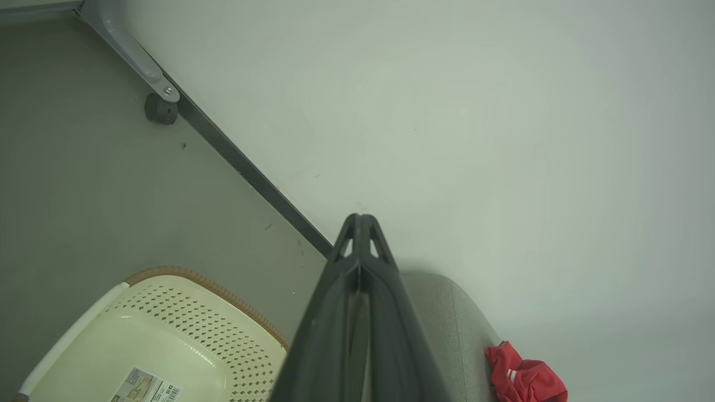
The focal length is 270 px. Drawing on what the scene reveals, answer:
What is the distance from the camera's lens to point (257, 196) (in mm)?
726

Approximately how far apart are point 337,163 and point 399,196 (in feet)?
0.569

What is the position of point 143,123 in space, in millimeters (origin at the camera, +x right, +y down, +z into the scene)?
(-449, -186, 538)

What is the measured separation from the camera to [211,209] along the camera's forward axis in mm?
599

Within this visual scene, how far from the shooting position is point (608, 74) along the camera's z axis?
1.438 ft

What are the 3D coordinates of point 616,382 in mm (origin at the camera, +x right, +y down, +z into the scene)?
(1083, 716, 1069)

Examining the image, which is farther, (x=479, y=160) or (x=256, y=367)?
(x=479, y=160)

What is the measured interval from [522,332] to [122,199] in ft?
3.922

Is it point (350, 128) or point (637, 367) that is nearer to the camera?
point (350, 128)

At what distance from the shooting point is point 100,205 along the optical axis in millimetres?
428

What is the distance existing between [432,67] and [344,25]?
17.1 cm

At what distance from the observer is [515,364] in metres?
0.568

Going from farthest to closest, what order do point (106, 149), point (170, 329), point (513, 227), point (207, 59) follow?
point (513, 227) > point (207, 59) > point (106, 149) > point (170, 329)

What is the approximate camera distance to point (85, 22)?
0.491m

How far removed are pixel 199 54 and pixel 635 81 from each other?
0.808 meters

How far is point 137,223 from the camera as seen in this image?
46.6cm

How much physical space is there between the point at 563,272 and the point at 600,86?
498mm

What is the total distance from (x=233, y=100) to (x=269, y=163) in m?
0.161

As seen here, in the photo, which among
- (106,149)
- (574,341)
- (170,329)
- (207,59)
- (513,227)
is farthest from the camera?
(574,341)

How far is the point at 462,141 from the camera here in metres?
0.559

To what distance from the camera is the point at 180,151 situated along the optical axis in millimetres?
585

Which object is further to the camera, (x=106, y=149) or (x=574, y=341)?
(x=574, y=341)

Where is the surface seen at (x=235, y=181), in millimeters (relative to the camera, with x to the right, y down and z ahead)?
(-318, -81, 682)
